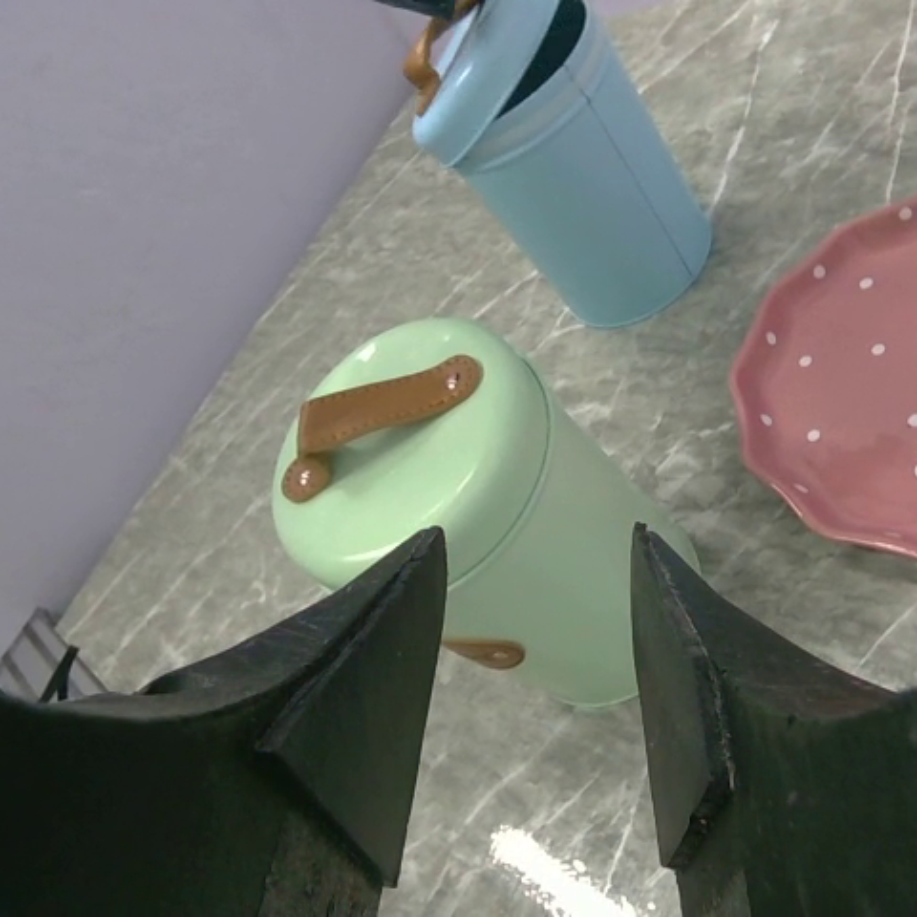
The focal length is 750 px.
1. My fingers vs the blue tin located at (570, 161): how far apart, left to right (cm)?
0.8 to the right
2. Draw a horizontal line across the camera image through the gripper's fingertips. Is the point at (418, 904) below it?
Yes.
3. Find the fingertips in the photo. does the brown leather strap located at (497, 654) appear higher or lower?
Lower.
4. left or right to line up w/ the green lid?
left
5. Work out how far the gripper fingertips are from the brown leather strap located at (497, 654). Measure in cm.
15.2
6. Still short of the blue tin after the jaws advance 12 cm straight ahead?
Yes.
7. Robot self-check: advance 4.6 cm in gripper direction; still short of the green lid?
Yes.
